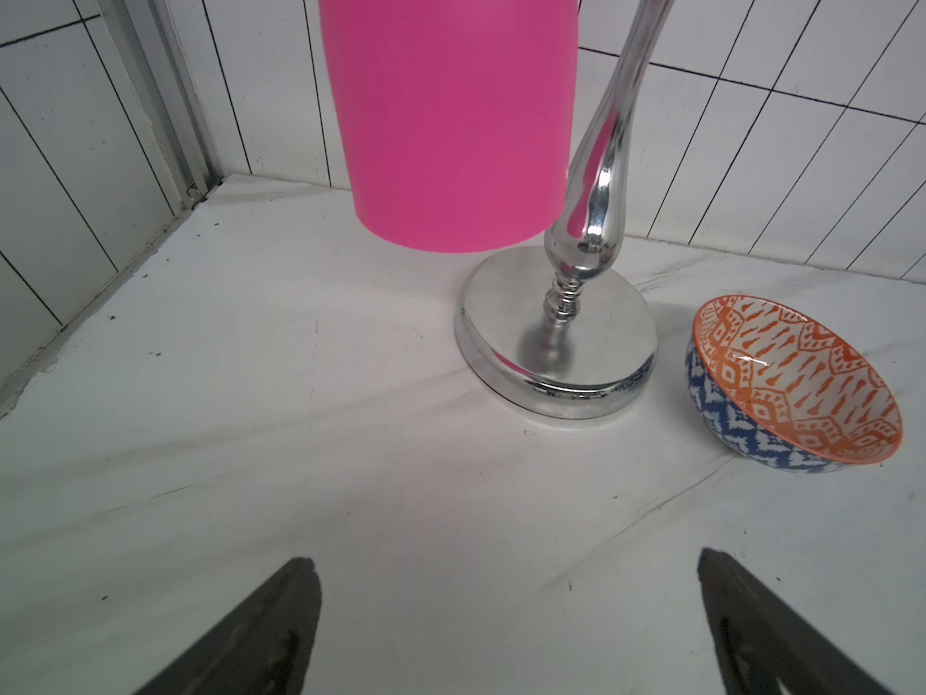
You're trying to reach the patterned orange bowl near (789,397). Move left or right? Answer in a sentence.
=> With the gripper as reference, the patterned orange bowl sits to the right.
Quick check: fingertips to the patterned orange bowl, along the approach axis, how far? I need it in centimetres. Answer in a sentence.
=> The along-axis distance from the fingertips to the patterned orange bowl works out to 16.0 centimeters.
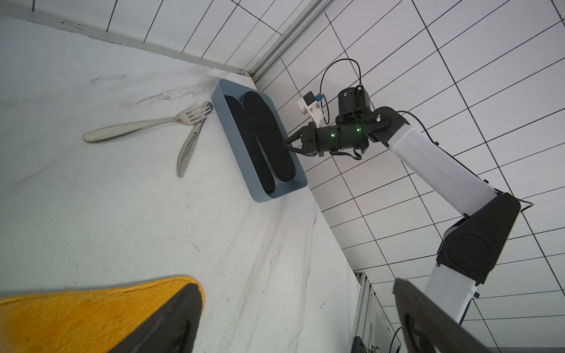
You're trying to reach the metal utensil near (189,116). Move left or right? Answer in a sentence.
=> With the gripper as reference, the metal utensil near (189,116) sits to the left.
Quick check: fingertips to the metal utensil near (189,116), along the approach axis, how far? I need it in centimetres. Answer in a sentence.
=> The along-axis distance from the fingertips to the metal utensil near (189,116) works out to 31.0 centimeters.
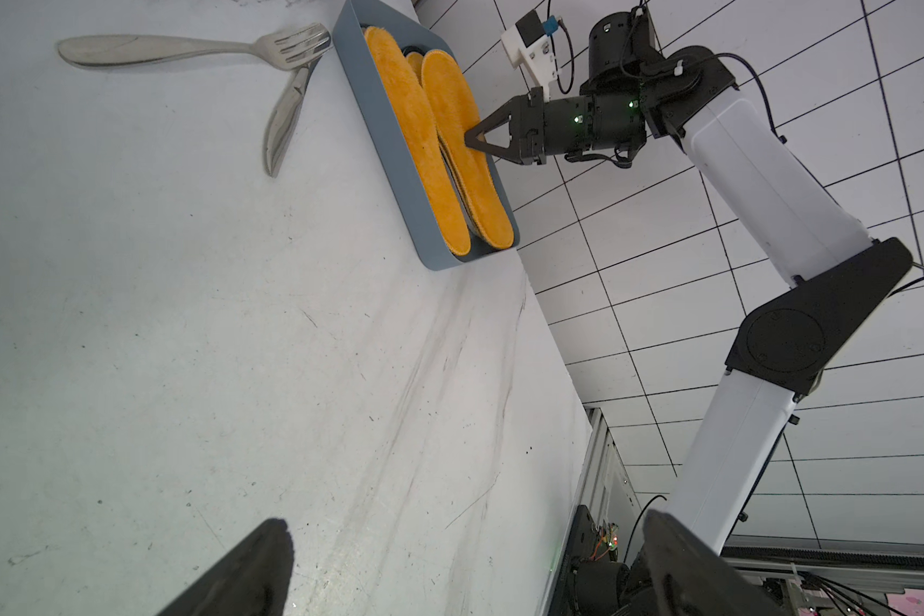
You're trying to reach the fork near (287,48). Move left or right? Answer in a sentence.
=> With the gripper as reference, the fork sits to the left.
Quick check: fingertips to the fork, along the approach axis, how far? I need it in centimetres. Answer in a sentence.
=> The along-axis distance from the fingertips to the fork works out to 31.4 centimeters.
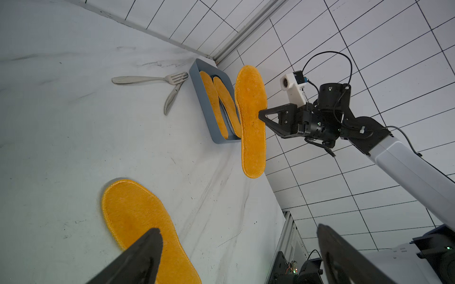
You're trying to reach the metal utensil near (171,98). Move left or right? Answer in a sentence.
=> With the gripper as reference, the metal utensil near (171,98) sits to the left.
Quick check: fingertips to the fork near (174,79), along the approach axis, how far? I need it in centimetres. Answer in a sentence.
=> The along-axis distance from the fingertips to the fork near (174,79) works out to 40.7 centimeters.
